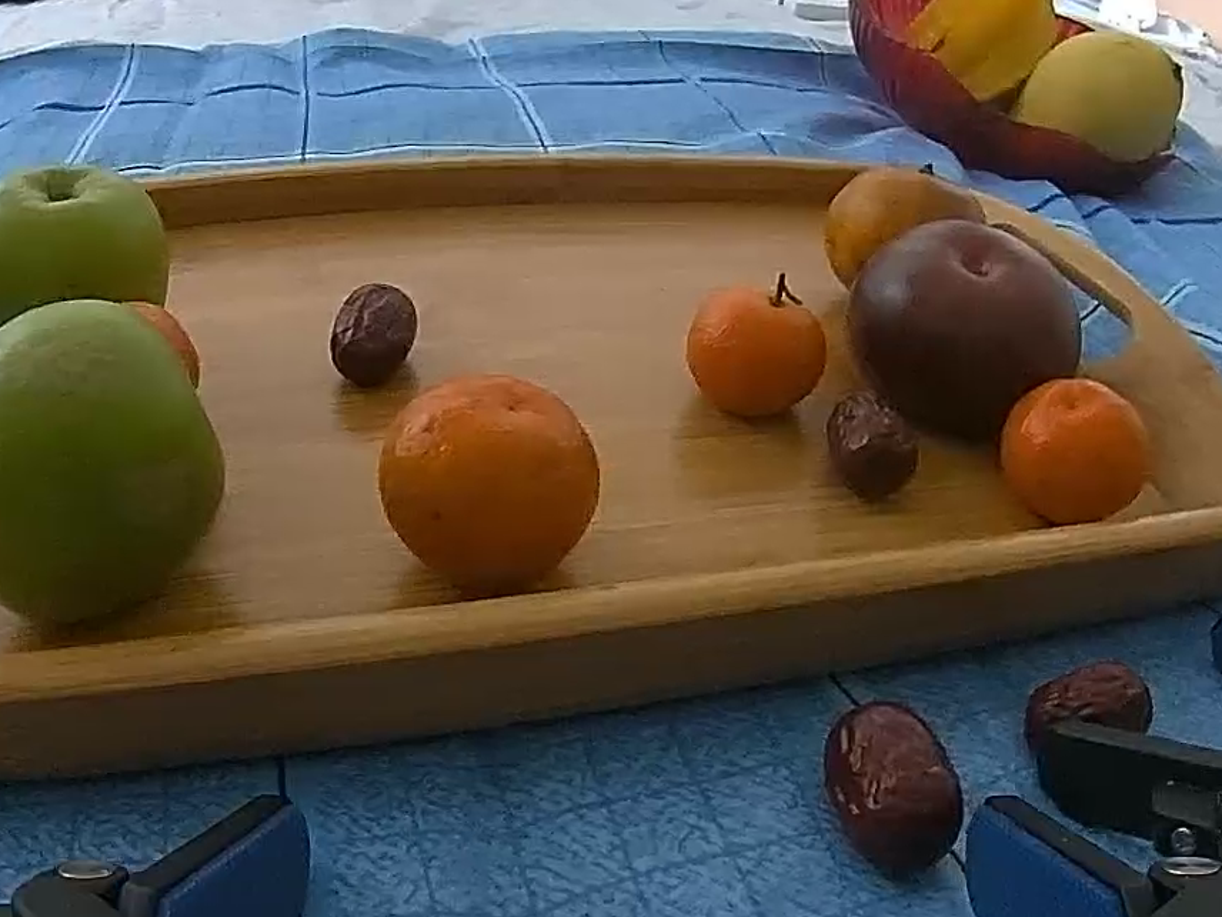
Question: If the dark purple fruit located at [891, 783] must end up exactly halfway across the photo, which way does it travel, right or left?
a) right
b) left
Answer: b) left

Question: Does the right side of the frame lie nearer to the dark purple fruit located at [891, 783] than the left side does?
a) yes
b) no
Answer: a) yes

